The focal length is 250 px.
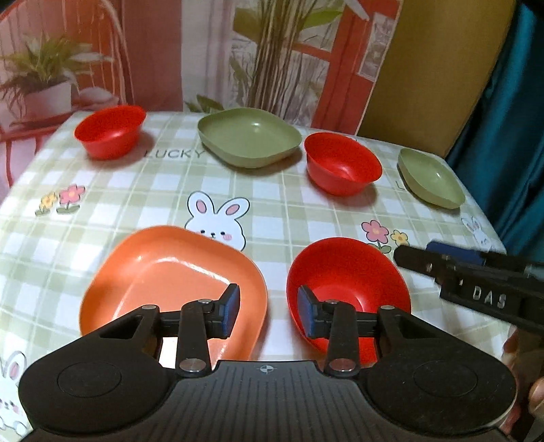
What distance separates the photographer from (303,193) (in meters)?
0.306

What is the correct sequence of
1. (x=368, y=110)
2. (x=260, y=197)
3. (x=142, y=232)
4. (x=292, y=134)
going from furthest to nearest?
(x=368, y=110), (x=292, y=134), (x=260, y=197), (x=142, y=232)

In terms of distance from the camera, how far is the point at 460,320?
22.8cm

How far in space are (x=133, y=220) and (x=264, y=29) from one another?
0.355 m

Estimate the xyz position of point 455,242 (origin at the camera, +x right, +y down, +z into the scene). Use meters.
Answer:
(0.294, 0.022, 0.317)

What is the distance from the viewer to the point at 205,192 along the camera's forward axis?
28.1 centimetres

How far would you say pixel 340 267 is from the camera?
220mm

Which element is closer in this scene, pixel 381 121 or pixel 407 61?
pixel 407 61

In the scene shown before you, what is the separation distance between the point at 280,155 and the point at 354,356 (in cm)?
28.5

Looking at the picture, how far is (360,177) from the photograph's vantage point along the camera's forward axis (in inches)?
13.05

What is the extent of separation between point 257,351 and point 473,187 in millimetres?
658

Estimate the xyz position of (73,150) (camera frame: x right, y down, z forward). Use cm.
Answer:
(-29.5, -11.9, 28.8)

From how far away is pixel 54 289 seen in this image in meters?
0.168

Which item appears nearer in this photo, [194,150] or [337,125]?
[194,150]

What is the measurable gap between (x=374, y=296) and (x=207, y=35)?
440 mm

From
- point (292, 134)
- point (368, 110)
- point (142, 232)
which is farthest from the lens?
point (368, 110)

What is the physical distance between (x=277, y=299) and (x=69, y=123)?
1.573 ft

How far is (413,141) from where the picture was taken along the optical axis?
52.4cm

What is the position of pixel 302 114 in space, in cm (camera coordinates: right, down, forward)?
(7.0, -22.8, 46.9)

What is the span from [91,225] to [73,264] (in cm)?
4.8

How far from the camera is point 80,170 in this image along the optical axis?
265 mm

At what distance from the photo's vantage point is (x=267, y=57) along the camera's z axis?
0.367 meters

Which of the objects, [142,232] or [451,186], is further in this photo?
[451,186]
